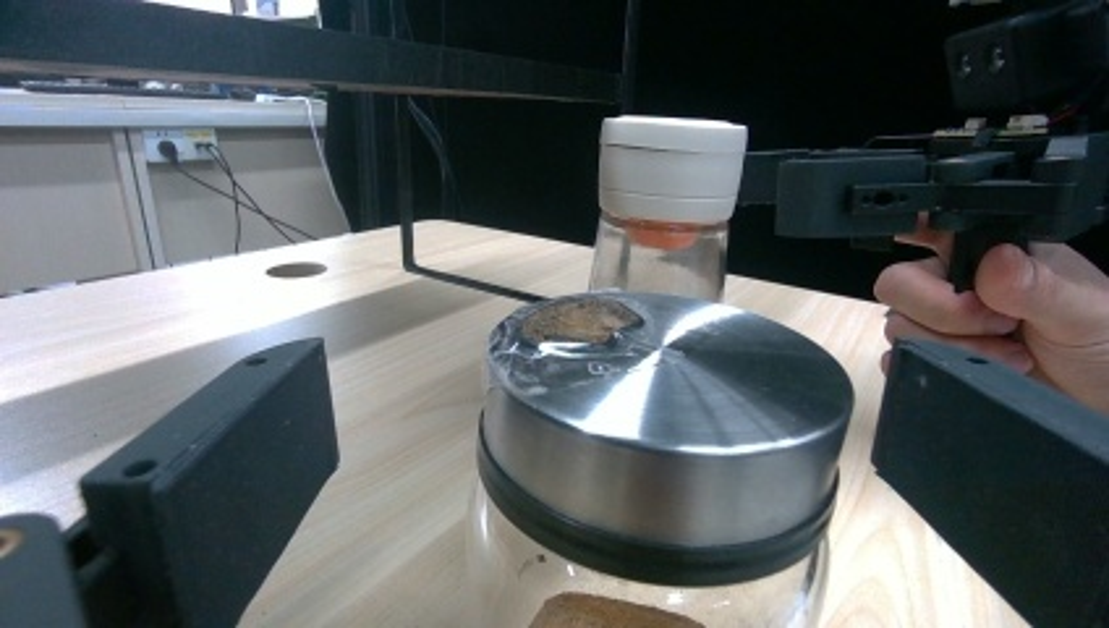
length of the smooth white plastic cap = 5.5 cm
the smooth white plastic cap width = 3.7 cm
the brushed-metal lid vs the smooth white plastic cap farther = the smooth white plastic cap
the brushed-metal lid aperture needed = 5.3 cm
